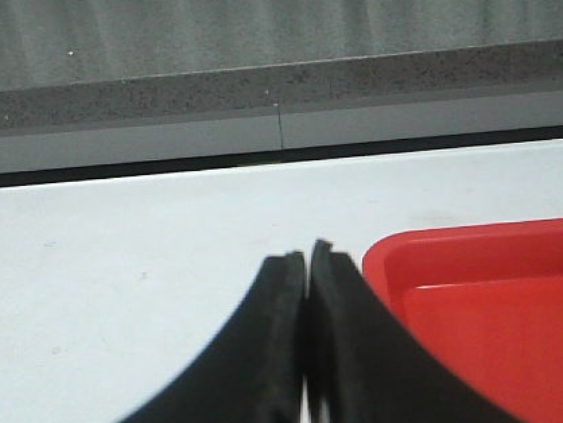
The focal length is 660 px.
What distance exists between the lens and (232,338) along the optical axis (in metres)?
0.085

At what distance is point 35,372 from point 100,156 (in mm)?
263

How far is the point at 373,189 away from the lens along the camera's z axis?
0.565m

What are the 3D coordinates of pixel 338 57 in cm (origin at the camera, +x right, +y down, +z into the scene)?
(5.1, -13.7, 58.1)

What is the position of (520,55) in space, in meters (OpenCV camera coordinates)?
(0.210, -0.136, 0.569)

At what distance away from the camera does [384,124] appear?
608 mm

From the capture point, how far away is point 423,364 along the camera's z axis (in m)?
0.077

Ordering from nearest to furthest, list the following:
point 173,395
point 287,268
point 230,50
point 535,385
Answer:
point 173,395 → point 287,268 → point 535,385 → point 230,50

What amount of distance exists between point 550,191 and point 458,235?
14.8 centimetres

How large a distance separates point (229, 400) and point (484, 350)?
0.336 metres

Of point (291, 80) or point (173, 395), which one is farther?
point (291, 80)

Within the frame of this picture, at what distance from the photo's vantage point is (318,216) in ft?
1.754

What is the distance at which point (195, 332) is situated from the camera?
1.402 ft

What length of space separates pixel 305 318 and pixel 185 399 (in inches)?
1.36

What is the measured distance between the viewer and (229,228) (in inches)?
20.93

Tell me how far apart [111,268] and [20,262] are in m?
0.075

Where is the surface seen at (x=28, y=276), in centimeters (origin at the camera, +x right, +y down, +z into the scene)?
(-18.3, 4.6, 50.0)

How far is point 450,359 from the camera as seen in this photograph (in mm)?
377

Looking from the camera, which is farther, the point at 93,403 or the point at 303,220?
the point at 303,220

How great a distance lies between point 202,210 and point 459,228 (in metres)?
0.221

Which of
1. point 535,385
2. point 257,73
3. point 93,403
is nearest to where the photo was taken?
point 535,385

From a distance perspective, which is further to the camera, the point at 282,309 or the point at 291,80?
the point at 291,80

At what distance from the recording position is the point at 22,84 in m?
0.603
